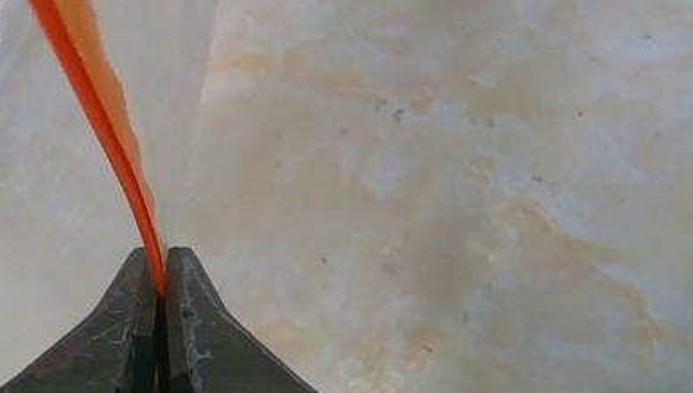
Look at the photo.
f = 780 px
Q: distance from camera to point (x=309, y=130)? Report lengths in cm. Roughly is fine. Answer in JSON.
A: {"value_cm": 27}
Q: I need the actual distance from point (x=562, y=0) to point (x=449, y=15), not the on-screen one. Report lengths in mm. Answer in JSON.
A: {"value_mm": 33}
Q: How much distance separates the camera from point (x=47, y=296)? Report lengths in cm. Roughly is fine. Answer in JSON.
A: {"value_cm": 30}
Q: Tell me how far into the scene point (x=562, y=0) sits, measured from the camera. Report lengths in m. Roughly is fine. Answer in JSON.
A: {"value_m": 0.25}
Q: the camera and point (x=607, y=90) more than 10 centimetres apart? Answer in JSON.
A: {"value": true}
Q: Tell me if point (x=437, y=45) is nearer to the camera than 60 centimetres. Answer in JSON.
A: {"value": true}
